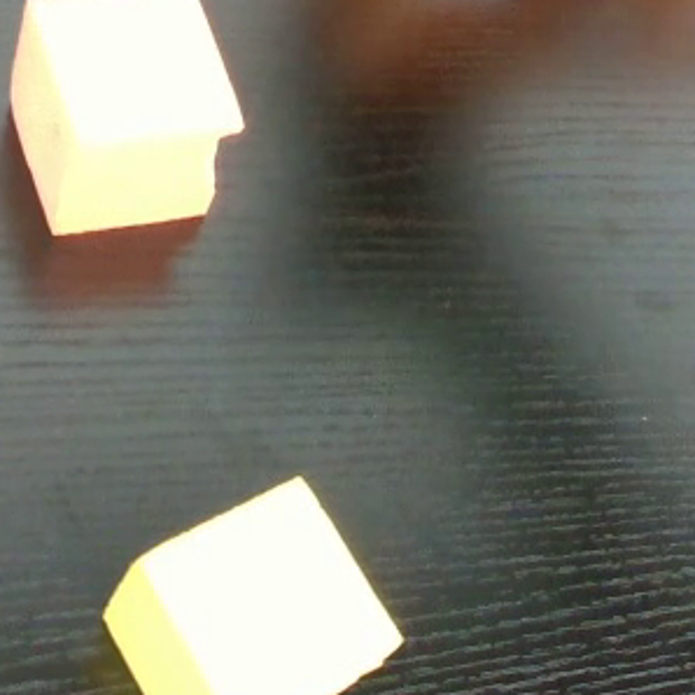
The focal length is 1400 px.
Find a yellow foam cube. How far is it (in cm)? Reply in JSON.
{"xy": [248, 621], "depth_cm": 24.7}
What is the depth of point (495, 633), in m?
0.305
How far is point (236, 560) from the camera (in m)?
0.251
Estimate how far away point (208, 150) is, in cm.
30.6
